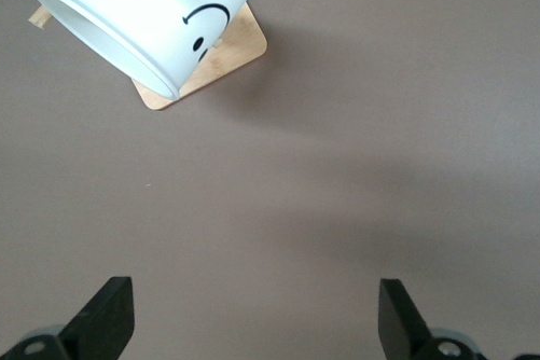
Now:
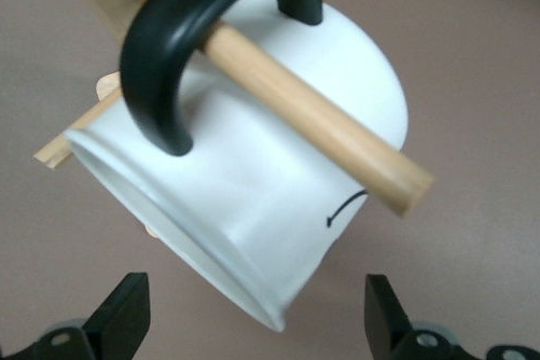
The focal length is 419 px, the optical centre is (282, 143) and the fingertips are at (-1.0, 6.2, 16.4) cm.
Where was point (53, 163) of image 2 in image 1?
[40, 23]
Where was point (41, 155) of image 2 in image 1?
[32, 19]
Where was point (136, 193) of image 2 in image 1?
[76, 19]
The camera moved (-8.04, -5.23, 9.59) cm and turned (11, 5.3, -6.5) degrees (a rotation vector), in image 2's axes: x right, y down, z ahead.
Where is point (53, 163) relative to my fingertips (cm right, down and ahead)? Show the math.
Same point in image 1: (40, 23)
Lens distortion: small
Without the rotation = (40, 23) rotated by (-11, -5.3, 6.5) degrees = (8, 73)
Parallax in y = 73 - 163 = -90 px
Pixels from centre = 73 - 143 = -70 px
Depth = (focal length * move down - pixels from centre * move ahead) / parallax = (419 * (-5.23) - (-70) * 9.59) / (-90) = (-2191.37 - (-671.3)) / (-90) = -1520.07 / (-90) = 16.9 cm
Right of the camera = (x - centre x) * depth / focal length = (53 - 282) * 16.9 / 419 = -9.2 cm
Down from the camera = (y - centre y) * depth / focal length = (163 - 143) * 16.9 / 419 = 0.8 cm
Offset = (right, down, depth) - fingertips = (-9.2, 0.8, 16.9) - (-1.0, 6.2, 16.4) = (-8.2, -5.4, 0.5) cm
Would closing now pinch that exact spot? no
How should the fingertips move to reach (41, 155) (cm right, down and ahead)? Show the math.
Same point in image 1: (32, 19)
Lens distortion: small
Without the rotation = (32, 19) rotated by (-11, -5.3, 6.5) degrees = (1, 68)
Parallax in y = 68 - 155 = -87 px
Pixels from centre = 68 - 143 = -75 px
Depth = (focal length * move down - pixels from centre * move ahead) / parallax = (419 * (-5.23) - (-75) * 9.59) / (-87) = (-2191.37 - (-719.25)) / (-87) = -1472.12 / (-87) = 16.9 cm
Right of the camera = (x - centre x) * depth / focal length = (41 - 282) * 16.9 / 419 = -9.7 cm
Down from the camera = (y - centre y) * depth / focal length = (155 - 143) * 16.9 / 419 = 0.5 cm
Offset = (right, down, depth) - fingertips = (-9.7, 0.5, 16.9) - (-1.0, 6.2, 16.4) = (-8.7, -5.7, 0.5) cm
Would closing now pinch that exact spot? no
